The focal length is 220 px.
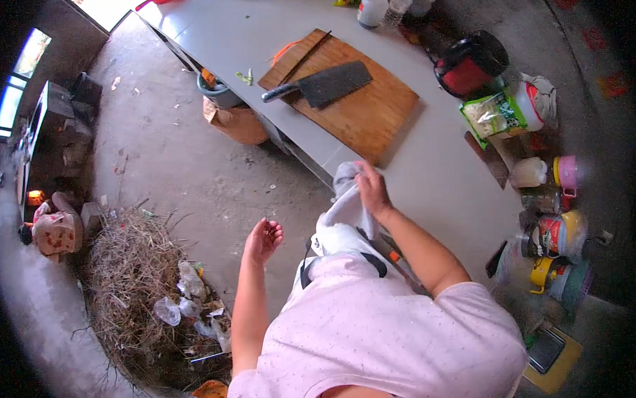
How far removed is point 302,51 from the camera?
1.706 feet

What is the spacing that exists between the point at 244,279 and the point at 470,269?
2.403 feet

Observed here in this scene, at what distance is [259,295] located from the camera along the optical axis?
1.335 ft

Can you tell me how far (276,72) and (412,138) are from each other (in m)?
0.432

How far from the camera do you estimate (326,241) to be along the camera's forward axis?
28.36 inches

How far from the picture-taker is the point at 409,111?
55.1cm

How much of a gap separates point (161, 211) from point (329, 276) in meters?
1.460

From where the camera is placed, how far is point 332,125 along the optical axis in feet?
1.763

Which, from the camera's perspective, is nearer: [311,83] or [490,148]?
[311,83]

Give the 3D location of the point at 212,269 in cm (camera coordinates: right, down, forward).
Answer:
(-72.5, 48.3, 129.3)

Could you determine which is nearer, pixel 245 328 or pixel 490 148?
pixel 245 328

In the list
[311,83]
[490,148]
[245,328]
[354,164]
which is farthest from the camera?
[490,148]

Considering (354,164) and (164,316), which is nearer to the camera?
(354,164)

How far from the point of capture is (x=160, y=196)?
1.256 m

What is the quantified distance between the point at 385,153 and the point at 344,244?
0.298 meters

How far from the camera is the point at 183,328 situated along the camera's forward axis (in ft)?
3.537

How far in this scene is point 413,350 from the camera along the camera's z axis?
16.0 centimetres

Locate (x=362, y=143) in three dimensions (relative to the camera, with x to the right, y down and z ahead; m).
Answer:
(0.116, -0.147, 0.544)

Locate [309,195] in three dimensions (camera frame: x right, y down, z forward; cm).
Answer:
(-5.0, -2.3, 130.0)

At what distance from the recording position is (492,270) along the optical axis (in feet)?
1.957

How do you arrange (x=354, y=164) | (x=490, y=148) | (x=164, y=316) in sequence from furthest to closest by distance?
1. (x=164, y=316)
2. (x=490, y=148)
3. (x=354, y=164)

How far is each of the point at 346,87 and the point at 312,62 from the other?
0.124 meters

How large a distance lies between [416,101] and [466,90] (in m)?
0.228
